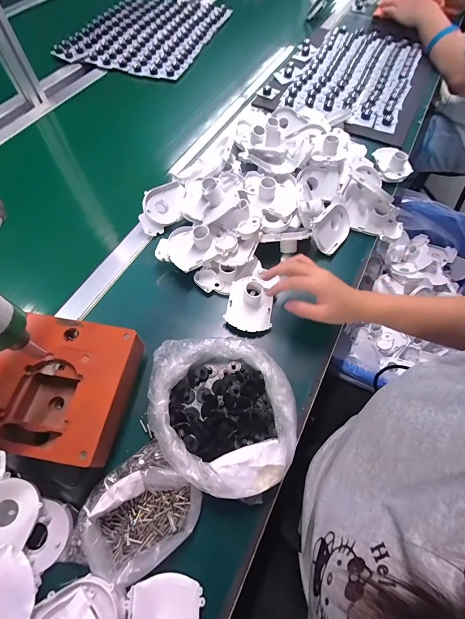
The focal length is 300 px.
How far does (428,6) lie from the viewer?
74.3cm

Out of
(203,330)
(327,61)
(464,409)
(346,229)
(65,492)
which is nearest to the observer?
(464,409)

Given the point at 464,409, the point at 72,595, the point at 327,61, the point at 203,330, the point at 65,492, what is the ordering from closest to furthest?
the point at 464,409, the point at 72,595, the point at 65,492, the point at 203,330, the point at 327,61

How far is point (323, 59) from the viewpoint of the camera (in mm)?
769

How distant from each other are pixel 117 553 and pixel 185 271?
343 mm

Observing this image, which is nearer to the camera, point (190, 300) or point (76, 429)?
point (76, 429)

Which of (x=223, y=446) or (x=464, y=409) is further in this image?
(x=223, y=446)

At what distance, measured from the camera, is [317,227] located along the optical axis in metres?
0.47

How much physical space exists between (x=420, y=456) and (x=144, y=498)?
285 millimetres

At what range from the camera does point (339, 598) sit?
0.22 m

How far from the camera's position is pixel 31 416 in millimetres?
339

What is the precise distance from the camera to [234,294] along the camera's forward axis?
0.45 meters

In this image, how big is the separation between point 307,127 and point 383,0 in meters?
0.69

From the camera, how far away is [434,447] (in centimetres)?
22.9

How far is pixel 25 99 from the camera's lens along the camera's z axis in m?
0.68

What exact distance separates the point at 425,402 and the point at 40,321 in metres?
0.42

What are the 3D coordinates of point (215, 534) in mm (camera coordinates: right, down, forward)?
(-19, 242, 319)

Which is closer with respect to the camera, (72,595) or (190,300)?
(72,595)

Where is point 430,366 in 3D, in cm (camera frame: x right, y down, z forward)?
(18.9, 5.5, 28.4)

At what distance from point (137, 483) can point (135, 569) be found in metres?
0.08

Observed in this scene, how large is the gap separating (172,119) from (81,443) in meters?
0.90

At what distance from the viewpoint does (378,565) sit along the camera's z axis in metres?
0.22

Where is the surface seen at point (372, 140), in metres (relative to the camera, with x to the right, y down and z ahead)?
(0.304, -0.369, 0.647)
